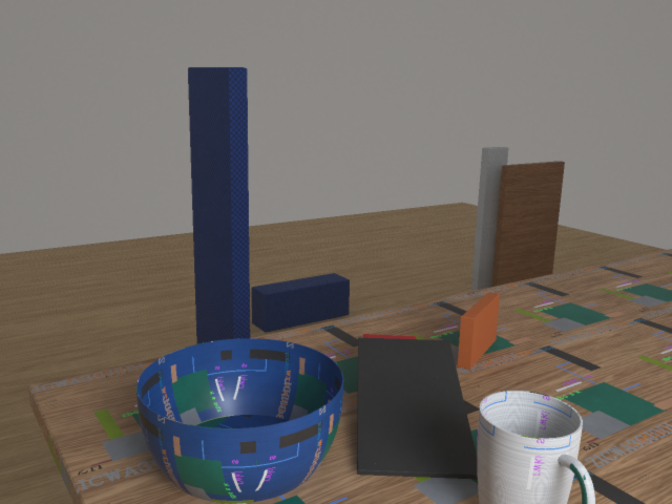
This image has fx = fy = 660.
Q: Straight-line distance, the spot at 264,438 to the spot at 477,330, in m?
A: 0.425 m
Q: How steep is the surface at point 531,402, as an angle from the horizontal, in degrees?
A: 90°
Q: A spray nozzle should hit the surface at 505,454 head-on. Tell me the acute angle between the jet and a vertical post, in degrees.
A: 89°
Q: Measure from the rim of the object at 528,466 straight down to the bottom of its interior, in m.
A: 0.095 m
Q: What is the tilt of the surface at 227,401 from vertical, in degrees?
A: 26°
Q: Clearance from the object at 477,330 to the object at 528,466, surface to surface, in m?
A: 0.270 m
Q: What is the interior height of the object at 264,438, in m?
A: 0.085 m
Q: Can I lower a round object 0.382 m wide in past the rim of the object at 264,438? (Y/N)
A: N
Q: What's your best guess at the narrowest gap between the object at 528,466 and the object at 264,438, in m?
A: 0.133 m
